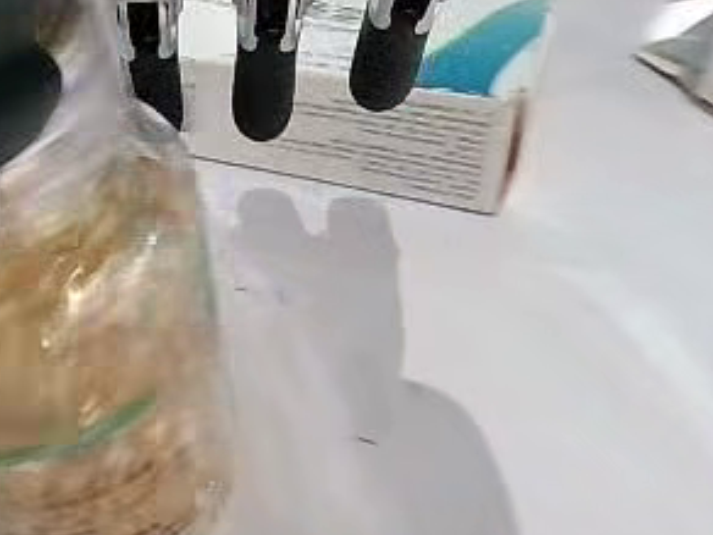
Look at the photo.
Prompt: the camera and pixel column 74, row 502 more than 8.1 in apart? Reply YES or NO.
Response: NO

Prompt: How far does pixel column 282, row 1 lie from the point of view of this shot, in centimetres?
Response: 14.1 cm

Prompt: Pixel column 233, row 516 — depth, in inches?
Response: 5.5 in

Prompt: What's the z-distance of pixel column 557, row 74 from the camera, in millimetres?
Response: 246 mm

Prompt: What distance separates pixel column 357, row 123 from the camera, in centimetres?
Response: 19.5 cm

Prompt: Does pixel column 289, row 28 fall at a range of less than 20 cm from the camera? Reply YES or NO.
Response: YES

